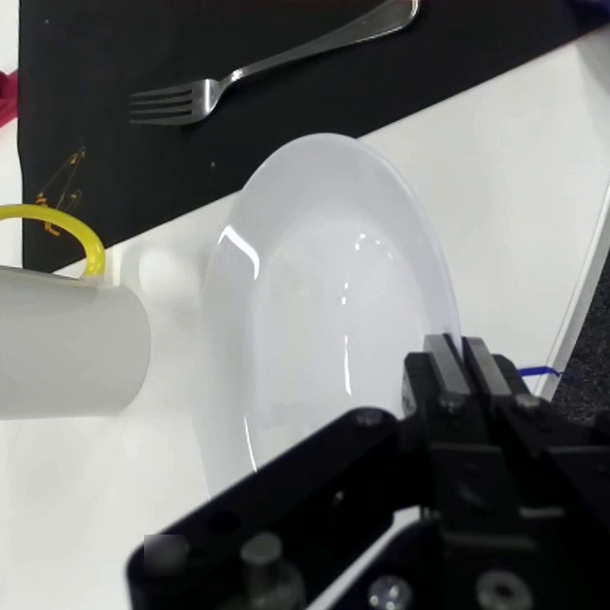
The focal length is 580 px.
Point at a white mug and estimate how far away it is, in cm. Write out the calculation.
Location: (55, 346)
Endpoints: (19, 205), (28, 418)
Size in pixels = sqrt((28 - 19)**2 + (418 - 205)**2) = 213 px
True size ~ 11.6 cm
Distance from the camera = focal length * true size / size in pixels = 580 * 11.6 / 213 = 31.6 cm
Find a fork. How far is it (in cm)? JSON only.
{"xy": [307, 51], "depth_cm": 29.6}
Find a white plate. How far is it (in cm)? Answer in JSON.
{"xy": [317, 271], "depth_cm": 25.0}
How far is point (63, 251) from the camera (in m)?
0.405
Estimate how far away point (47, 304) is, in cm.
29.5
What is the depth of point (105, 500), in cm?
34.8
